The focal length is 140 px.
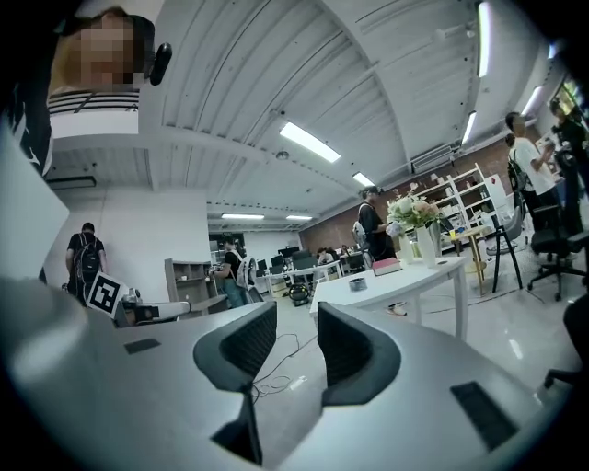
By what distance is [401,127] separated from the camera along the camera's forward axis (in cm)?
178.3

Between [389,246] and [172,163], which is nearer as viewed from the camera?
[389,246]

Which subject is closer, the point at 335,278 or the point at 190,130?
the point at 190,130

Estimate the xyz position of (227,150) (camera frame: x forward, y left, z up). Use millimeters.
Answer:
(1740, 980, 1238)

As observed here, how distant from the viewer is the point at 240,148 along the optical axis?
6.041 feet

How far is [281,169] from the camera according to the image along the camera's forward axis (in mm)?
2796

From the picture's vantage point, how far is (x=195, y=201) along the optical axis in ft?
7.819

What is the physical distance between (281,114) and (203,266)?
2594 millimetres

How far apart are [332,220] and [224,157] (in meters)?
4.054

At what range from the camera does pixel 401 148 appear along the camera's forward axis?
2641 millimetres

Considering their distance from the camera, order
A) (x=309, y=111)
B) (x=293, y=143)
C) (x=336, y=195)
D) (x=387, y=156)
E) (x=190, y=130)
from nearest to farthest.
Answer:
(x=190, y=130) → (x=309, y=111) → (x=293, y=143) → (x=387, y=156) → (x=336, y=195)

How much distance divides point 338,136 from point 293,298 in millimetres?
3408

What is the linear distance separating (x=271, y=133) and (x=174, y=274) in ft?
7.697

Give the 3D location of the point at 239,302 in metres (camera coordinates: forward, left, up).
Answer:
(1.707, 0.745, -0.913)

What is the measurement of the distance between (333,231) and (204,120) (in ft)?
15.399

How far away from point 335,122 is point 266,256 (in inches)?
158.33

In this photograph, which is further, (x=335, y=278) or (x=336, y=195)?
(x=336, y=195)

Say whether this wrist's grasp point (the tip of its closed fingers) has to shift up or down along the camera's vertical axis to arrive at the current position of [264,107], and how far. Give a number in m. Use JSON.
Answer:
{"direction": "up", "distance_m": 1.712}

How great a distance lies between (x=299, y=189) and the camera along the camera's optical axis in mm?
3812

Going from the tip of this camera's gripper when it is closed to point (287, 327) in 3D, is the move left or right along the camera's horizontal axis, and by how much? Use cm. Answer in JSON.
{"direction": "left", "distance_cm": 10.6}

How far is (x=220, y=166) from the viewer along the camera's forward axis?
2.213 m

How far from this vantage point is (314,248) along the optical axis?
537.4 centimetres

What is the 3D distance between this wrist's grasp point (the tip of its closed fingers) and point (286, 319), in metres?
2.650

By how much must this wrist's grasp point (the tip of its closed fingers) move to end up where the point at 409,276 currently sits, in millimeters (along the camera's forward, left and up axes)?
(449, -568, -151)

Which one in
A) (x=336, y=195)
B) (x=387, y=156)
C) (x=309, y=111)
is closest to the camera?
(x=309, y=111)

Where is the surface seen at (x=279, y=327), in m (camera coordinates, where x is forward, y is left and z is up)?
(1.998, 0.250, -1.506)

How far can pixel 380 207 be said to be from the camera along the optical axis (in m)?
4.499
